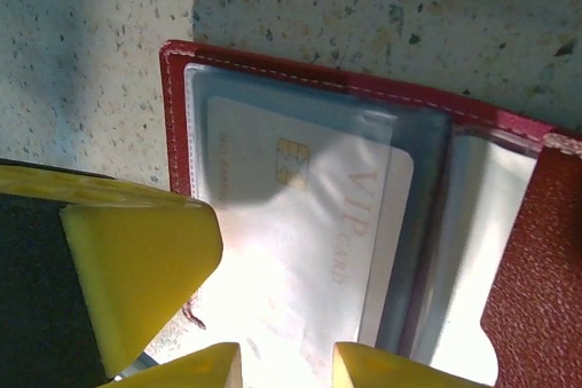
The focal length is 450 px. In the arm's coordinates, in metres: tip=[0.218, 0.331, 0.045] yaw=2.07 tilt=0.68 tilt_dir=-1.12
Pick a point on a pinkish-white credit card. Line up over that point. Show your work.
Pinkish-white credit card: at (307, 251)
Spot straight below the gripper: (345, 308)
Error right in the image ≈ -0.010 m
Error up in the image ≈ 0.012 m
Image right, in the arm's axes = (cos(yaw), sin(yaw)) = (cos(2.07), sin(2.07)) = (-0.479, 0.878)
Image up, in the arm's axes = (-sin(yaw), cos(yaw)) = (-0.878, -0.479)
Move = error right × image right + error up × image up = -0.010 × (-0.479, 0.878) + 0.012 × (-0.878, -0.479) = (-0.006, -0.015) m
Target = tip + move = (0.218, 0.331) + (-0.006, -0.015) = (0.212, 0.316) m
Distance to move = √((-0.006)² + (-0.015)²) = 0.016 m
Lined up to begin with (within 0.02 m)? 0.016 < 0.02, so yes
